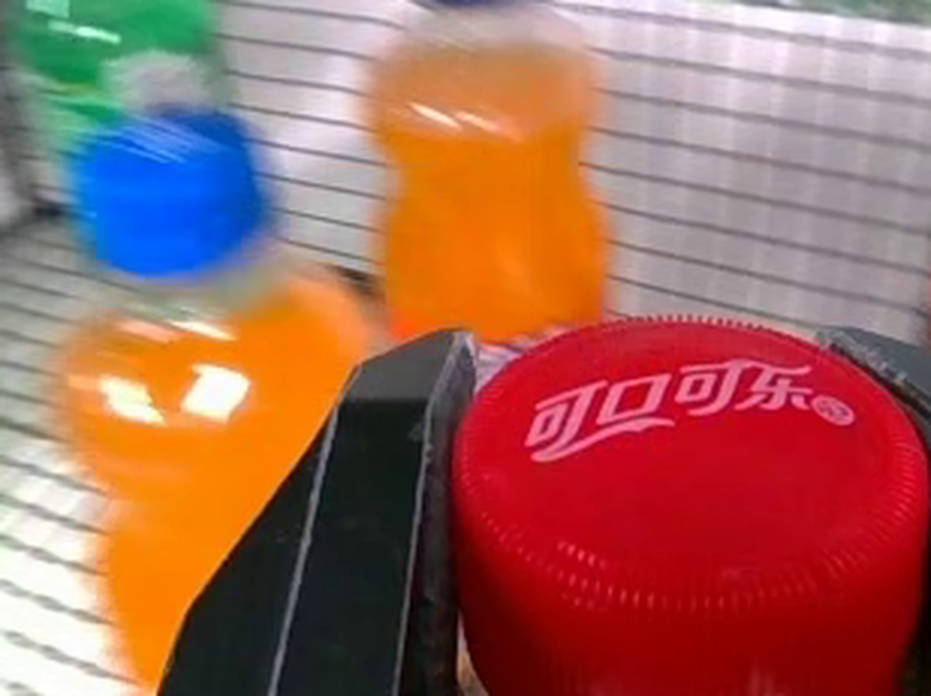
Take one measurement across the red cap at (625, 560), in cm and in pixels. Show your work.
Real size: about 2.8 cm
Edge pixels: (459, 560), (923, 560)
Apparent size = 923 - 459 = 464 px
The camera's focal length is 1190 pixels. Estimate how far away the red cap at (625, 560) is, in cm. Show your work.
Distance from the camera = focal length * real size / apparent size = 1190 * 2.8 / 464 = 7.2 cm
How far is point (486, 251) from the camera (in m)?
0.304
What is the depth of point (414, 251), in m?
0.311
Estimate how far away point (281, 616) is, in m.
0.065
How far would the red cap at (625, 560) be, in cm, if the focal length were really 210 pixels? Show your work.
Distance from the camera = focal length * real size / apparent size = 210 * 2.8 / 464 = 1.3 cm
